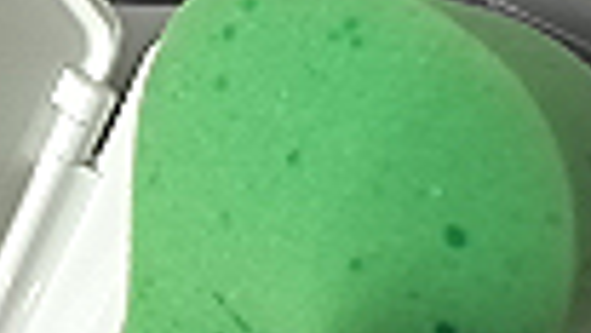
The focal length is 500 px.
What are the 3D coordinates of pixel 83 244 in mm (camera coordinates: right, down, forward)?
(-113, 41, 261)

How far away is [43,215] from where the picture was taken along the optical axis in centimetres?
25.8

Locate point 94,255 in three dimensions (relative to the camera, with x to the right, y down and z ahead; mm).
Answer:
(-106, 47, 259)

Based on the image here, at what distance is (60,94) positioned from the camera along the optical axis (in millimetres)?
250

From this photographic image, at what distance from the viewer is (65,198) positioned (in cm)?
25.8

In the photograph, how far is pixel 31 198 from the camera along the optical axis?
0.845ft

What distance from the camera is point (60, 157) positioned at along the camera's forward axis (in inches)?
9.99

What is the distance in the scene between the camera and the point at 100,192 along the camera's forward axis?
25.8 centimetres

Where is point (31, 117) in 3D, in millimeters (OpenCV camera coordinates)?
(-136, -25, 251)

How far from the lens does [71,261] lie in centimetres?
26.4

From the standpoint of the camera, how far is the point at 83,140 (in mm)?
253

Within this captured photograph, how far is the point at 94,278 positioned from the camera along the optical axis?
0.26 metres

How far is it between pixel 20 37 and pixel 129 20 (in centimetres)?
5.7
